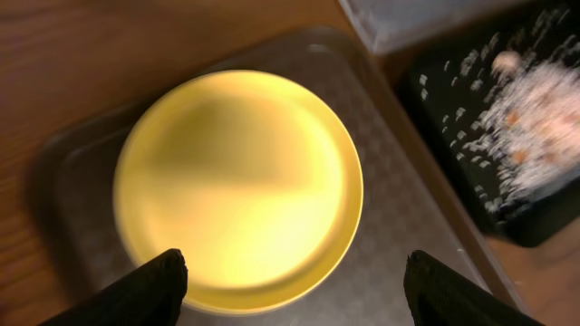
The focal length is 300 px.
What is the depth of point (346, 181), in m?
0.254
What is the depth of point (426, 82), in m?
0.292
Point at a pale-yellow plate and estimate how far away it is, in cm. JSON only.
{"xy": [241, 181], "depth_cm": 24.3}
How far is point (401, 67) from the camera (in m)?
0.291
